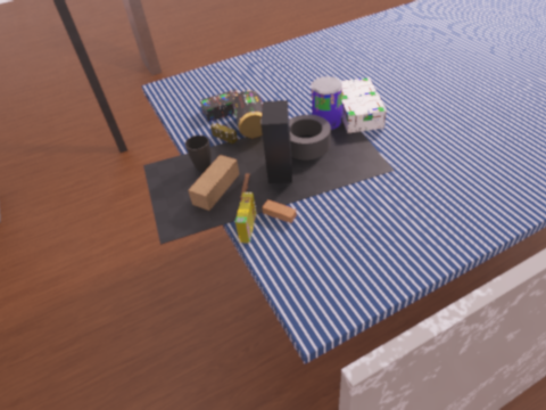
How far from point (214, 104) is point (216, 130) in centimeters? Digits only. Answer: 10.1
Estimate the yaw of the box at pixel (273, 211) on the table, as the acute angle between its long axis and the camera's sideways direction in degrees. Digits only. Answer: 29
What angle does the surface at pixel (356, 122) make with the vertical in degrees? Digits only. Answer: 0
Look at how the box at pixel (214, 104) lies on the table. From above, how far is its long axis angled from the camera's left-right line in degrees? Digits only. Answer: 24
